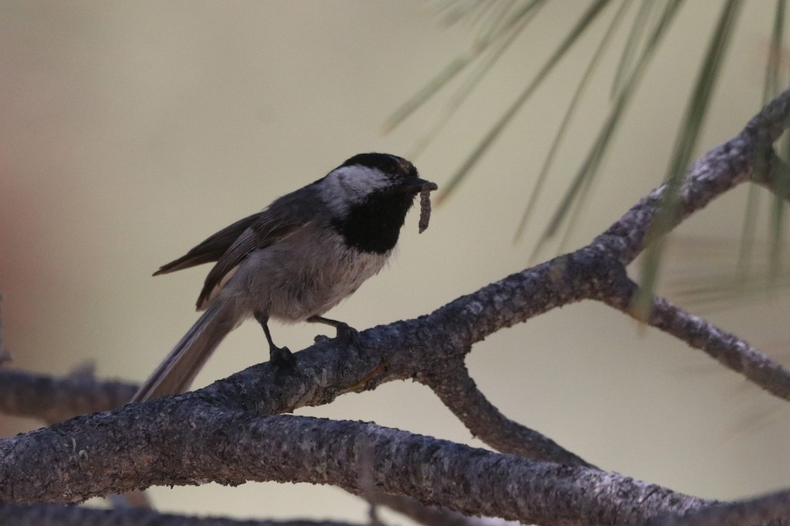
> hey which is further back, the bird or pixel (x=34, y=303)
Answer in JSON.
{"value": "pixel (x=34, y=303)"}
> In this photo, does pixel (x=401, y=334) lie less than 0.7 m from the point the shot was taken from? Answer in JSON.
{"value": true}
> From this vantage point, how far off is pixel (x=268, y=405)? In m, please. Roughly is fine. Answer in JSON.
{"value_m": 0.32}
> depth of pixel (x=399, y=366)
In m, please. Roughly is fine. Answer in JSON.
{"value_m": 0.34}
